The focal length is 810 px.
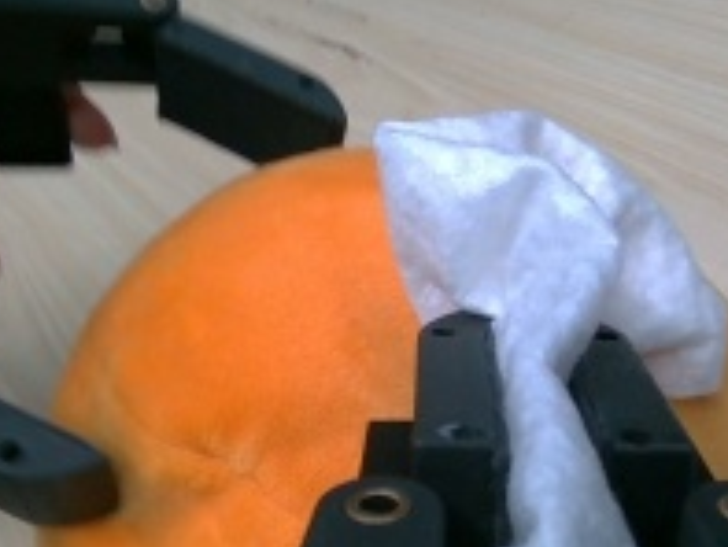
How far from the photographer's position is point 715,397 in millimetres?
116

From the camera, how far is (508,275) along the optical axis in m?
0.103

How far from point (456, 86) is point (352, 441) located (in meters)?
0.265

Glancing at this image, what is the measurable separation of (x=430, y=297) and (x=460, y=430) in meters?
0.036

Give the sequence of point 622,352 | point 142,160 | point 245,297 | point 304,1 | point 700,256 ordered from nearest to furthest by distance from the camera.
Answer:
1. point 622,352
2. point 245,297
3. point 700,256
4. point 142,160
5. point 304,1

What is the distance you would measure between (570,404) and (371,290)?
3.6 cm

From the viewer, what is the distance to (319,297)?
11.1 cm

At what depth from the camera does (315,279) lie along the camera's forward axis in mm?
113

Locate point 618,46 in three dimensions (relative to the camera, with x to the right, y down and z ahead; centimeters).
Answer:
(10.4, -9.3, 32.5)

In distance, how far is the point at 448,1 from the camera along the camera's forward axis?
400 millimetres

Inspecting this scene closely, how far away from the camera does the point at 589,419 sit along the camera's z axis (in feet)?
0.277

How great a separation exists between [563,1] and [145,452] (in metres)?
0.320

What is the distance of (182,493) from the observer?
0.333ft

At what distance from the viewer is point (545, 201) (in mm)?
108

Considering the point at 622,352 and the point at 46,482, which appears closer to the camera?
the point at 622,352

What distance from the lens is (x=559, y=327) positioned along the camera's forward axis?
93 millimetres

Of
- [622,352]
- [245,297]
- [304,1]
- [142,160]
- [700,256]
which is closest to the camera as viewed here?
[622,352]

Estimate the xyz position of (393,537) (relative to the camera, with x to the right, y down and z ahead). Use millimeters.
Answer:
(2, 21, 63)

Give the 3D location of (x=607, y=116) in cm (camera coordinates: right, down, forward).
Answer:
(9.0, -5.8, 29.3)

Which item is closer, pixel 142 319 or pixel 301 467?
pixel 301 467

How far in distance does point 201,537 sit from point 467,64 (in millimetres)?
288

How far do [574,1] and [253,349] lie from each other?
1.008 ft
